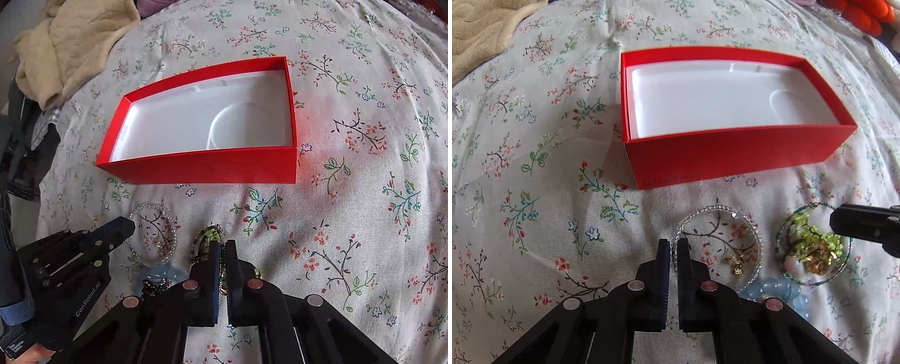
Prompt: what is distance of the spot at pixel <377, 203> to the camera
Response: Roughly 0.116m from the viewpoint.

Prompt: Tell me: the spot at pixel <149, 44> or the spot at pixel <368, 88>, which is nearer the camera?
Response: Looks like the spot at pixel <368, 88>.

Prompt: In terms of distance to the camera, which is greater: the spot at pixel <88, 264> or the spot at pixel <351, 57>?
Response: The more distant is the spot at pixel <351, 57>.

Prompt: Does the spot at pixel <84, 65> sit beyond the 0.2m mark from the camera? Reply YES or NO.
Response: YES

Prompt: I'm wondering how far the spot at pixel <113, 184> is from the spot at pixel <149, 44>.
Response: I get 0.285m.

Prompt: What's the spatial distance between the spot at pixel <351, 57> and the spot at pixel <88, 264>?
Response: Just about 0.344m.

